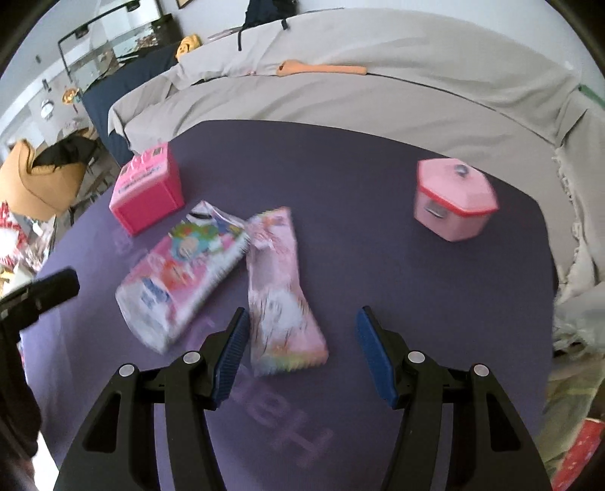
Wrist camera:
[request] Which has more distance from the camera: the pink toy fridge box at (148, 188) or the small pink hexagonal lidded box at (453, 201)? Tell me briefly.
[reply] The farther one is the pink toy fridge box.
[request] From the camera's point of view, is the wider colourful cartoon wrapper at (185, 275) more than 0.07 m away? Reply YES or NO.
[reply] YES
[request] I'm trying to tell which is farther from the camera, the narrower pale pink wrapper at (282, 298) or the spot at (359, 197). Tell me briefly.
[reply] It's the spot at (359, 197).
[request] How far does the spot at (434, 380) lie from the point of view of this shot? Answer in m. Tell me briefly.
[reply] Its depth is about 0.061 m.
